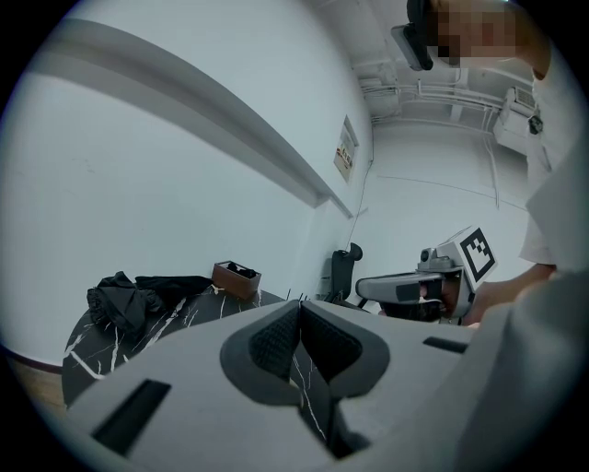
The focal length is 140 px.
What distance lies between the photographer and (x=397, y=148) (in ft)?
5.047

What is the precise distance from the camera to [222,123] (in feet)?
1.573

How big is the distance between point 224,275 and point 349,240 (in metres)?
1.486

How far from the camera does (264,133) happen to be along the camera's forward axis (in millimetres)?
570

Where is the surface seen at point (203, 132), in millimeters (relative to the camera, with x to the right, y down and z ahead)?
(-384, -423, 439)

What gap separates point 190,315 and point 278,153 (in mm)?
855

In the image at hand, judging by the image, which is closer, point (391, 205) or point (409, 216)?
point (409, 216)

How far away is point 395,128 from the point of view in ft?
5.096

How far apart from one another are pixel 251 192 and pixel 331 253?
44.62 inches

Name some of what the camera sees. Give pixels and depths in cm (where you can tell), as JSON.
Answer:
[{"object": "brown box", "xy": [235, 277], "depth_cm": 56.5}, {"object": "black cloth", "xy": [125, 300]}]

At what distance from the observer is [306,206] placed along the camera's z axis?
111.8 cm

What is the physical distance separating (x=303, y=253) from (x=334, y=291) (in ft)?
1.672

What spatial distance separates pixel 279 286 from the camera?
3.549 ft

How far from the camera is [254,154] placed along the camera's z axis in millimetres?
656

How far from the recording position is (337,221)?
4.694ft

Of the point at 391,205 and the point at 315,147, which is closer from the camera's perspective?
the point at 315,147

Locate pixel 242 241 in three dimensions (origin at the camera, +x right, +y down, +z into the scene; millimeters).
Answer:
(-294, 42, 734)

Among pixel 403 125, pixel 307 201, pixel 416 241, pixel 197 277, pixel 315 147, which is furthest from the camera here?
pixel 403 125
